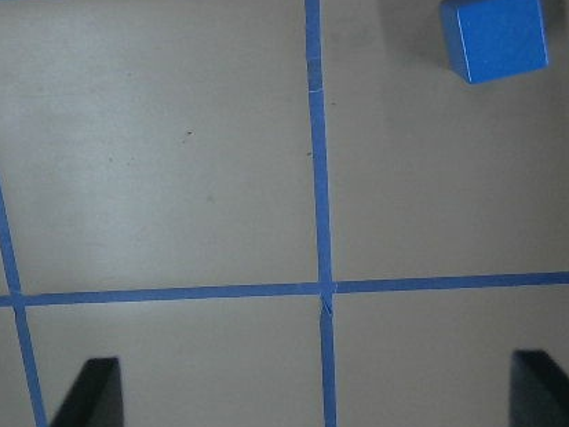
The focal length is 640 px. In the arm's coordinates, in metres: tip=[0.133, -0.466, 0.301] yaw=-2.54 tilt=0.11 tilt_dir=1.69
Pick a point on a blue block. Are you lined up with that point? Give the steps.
Blue block: at (492, 28)
Going straight down, the gripper lands at: (306, 132)
Gap right in the image ≈ 0.112 m
Gap up in the image ≈ 0.073 m
Image right, in the arm's axes = (cos(yaw), sin(yaw)) = (cos(-2.54), sin(-2.54)) = (-0.824, -0.566)
Image up, in the arm's axes = (-sin(yaw), cos(yaw)) = (0.566, -0.824)
Move = gap right · image right + gap up · image up = 0.112 · (-0.824, -0.566) + 0.073 · (0.566, -0.824) = (-0.051, -0.124) m
New position = tip + move = (0.133, -0.466) + (-0.051, -0.124) = (0.082, -0.590) m
Length of the move = √((-0.051)² + (-0.124)²) = 0.134 m
Lined up (within 0.02 m)? 0.134 ≥ 0.02, so no
